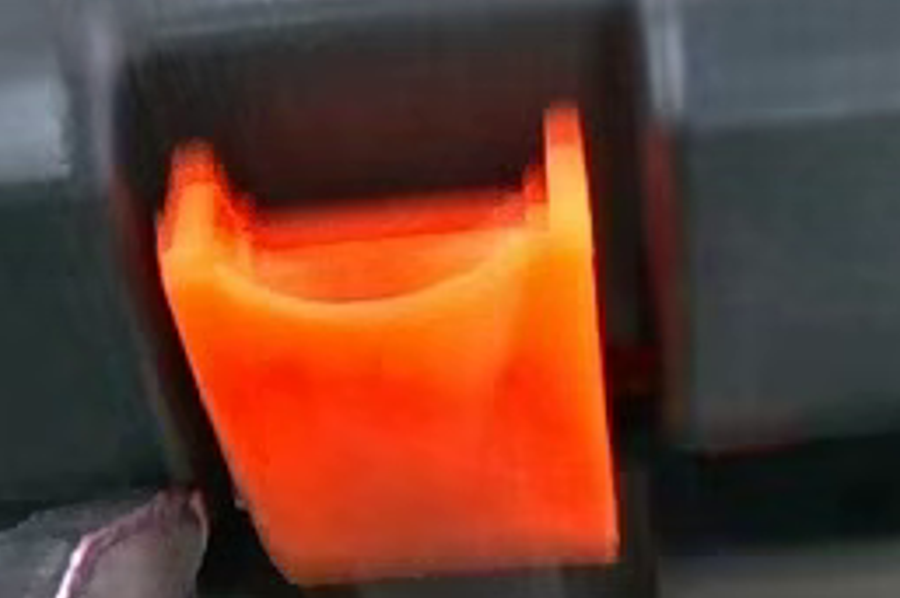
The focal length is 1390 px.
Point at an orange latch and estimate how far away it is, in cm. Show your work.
Position in the image: (397, 358)
Opposite edges: (195, 369), (596, 334)
Apparent span = √((596 − 195)² + (369 − 334)²) = 403 px
True span ≈ 2.6 cm
Distance from the camera = focal length × true span / apparent span = 1390 × 2.6 / 403 = 9.0 cm
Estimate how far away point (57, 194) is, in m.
0.08
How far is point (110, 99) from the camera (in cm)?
8.7
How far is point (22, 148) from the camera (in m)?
0.09
